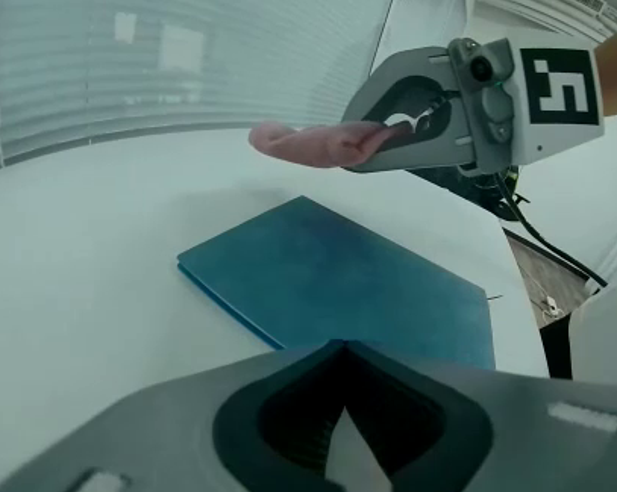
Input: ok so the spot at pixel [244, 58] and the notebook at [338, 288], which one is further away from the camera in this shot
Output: spot at pixel [244, 58]
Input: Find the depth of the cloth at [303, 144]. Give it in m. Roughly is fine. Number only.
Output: 0.14
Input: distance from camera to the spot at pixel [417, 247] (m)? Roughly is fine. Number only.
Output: 0.24
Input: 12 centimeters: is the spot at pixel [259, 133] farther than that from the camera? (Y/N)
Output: Y.
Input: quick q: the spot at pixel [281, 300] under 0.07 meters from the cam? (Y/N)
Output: N.
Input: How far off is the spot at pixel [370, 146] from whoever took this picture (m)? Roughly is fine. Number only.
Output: 0.14
